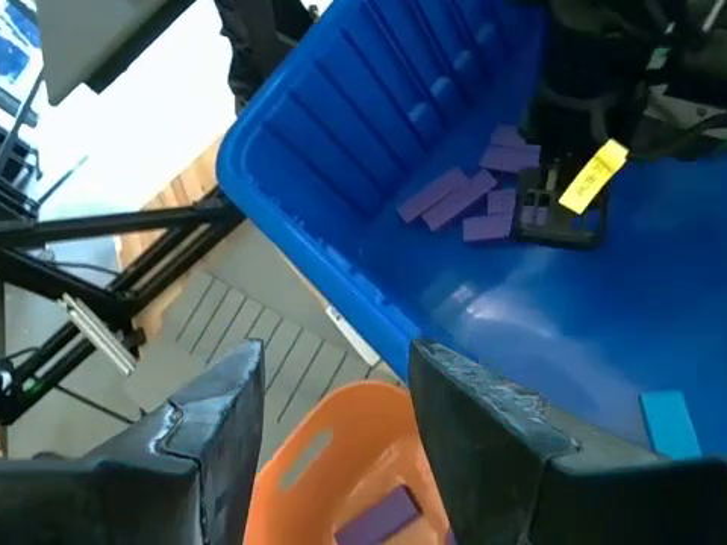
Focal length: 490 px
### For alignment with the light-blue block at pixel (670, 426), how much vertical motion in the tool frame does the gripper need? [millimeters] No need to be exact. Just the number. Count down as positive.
154

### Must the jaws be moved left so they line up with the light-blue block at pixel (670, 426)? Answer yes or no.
No.

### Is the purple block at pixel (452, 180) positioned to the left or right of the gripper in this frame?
right

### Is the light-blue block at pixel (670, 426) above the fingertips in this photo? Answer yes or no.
No.

